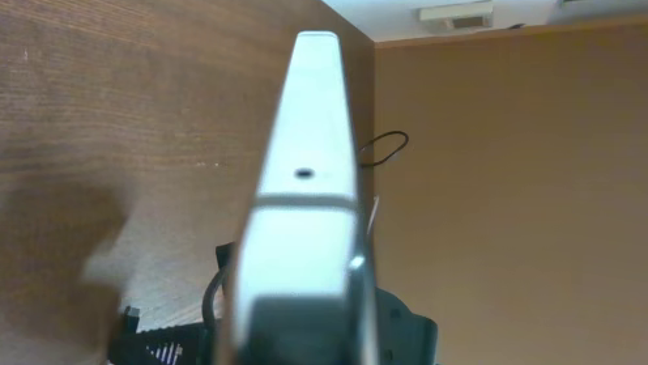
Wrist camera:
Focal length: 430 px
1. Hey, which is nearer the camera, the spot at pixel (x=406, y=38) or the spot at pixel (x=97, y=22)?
When the spot at pixel (x=406, y=38) and the spot at pixel (x=97, y=22) are compared by distance to the camera, the closer is the spot at pixel (x=97, y=22).
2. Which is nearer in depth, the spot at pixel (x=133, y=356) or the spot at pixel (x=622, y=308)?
Measured from the camera, the closer of the spot at pixel (x=133, y=356) and the spot at pixel (x=622, y=308) is the spot at pixel (x=133, y=356).
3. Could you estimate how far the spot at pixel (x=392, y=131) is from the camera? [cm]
The depth of the spot at pixel (x=392, y=131) is 102.6 cm.
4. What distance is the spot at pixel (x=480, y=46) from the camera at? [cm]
Along the camera's viewing axis, the spot at pixel (x=480, y=46) is 95.1 cm out.
